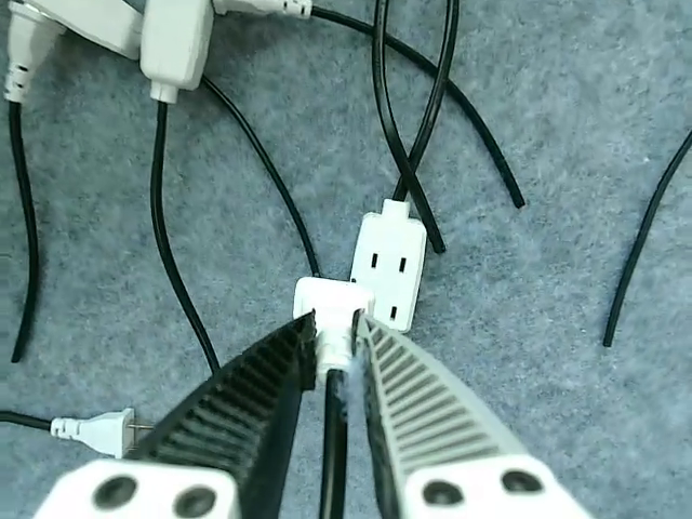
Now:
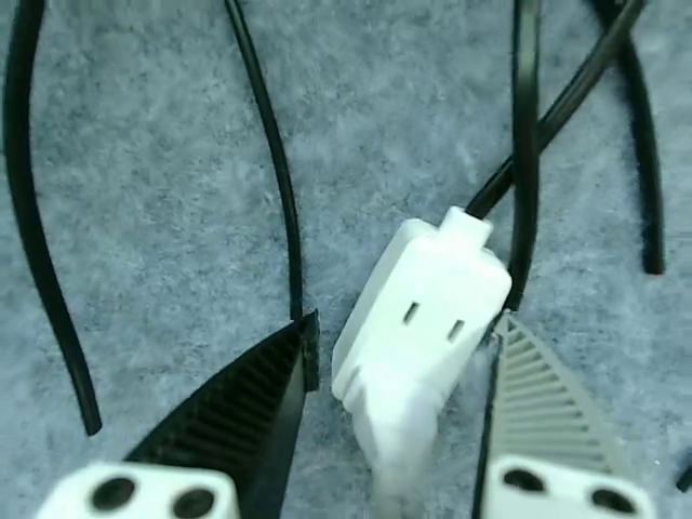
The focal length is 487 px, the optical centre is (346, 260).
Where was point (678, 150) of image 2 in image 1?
[509, 134]
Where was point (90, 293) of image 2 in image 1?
[203, 306]
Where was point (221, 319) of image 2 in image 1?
[278, 302]
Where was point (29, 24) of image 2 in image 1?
[157, 165]
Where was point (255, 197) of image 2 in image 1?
[281, 224]
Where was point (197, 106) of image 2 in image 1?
[240, 186]
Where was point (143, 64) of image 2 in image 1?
[209, 172]
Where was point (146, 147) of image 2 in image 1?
[218, 214]
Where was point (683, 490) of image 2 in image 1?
[609, 346]
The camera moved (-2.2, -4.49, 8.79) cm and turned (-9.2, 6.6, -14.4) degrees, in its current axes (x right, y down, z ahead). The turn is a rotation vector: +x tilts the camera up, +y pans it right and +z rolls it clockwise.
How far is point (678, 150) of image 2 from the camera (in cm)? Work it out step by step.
In image 1: (509, 134)
Lens distortion: small
Corrected for the turn = (509, 134) rotated by (9.2, -6.6, 14.4) degrees = (491, 92)
Disparity in x = 491 - 678 = -187 px
Pixels from centre = 491 - 346 = 145 px
Depth = (focal length * move right - pixels from centre * move ahead) / disparity = (487 * (-2.2) - 145 * 8.79) / (-187) = (-1071.4 - 1274.55) / (-187) = -2345.95 / (-187) = 12.5 cm
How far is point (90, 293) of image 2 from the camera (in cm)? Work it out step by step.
In image 1: (203, 306)
Lens distortion: small
Corrected for the turn = (203, 306) rotated by (9.2, -6.6, 14.4) degrees = (142, 183)
Disparity in y = 183 - 293 = -110 px
Pixels from centre = 183 - 260 = -77 px
Depth = (focal length * move down - pixels from centre * move ahead) / disparity = (487 * (-4.49) - (-77) * 8.79) / (-110) = (-2186.63 - (-676.83)) / (-110) = -1509.8 / (-110) = 13.7 cm
